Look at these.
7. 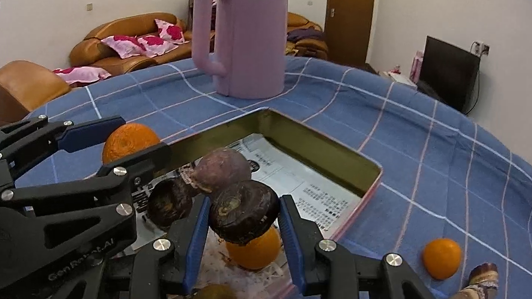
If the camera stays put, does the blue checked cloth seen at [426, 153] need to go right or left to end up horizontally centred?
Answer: left
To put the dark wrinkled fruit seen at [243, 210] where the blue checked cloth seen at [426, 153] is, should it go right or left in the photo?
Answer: right
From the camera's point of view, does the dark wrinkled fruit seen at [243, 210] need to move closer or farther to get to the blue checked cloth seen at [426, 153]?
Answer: farther
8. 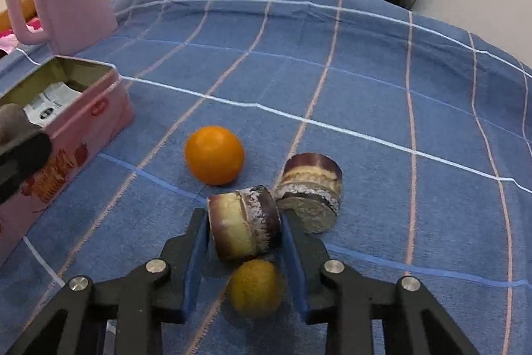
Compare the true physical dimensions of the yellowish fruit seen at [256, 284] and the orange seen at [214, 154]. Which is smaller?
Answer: the yellowish fruit
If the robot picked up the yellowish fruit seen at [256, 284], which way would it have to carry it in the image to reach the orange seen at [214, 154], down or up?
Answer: up
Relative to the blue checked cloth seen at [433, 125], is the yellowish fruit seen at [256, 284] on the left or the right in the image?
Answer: left
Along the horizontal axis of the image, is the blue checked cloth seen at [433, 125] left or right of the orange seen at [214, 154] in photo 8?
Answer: right
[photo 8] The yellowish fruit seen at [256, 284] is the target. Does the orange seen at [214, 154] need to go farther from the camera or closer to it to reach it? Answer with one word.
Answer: closer
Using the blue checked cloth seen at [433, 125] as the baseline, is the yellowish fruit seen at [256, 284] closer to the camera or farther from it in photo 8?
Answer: closer
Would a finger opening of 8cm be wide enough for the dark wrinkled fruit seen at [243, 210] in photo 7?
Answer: yep
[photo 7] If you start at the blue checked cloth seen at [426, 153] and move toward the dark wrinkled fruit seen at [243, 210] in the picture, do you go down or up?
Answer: down
